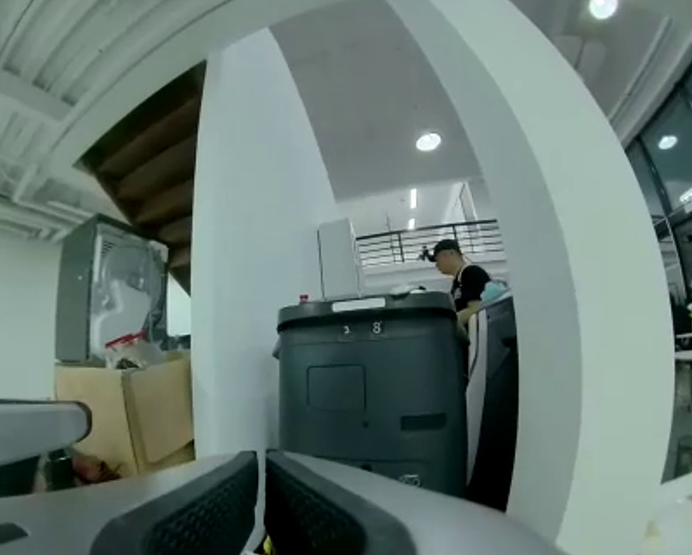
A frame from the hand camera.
1. How far away does pixel column 450, row 172 sit from the point where this was shot?
5.99 m
2. Point to a white pillar, then give the depth in m. Write "None" for anything that's not in the picture.
column 247, row 304, 0.88 m
3. What is the direct line distance between pixel column 176, row 373 and pixel column 398, row 132?
5.49 m
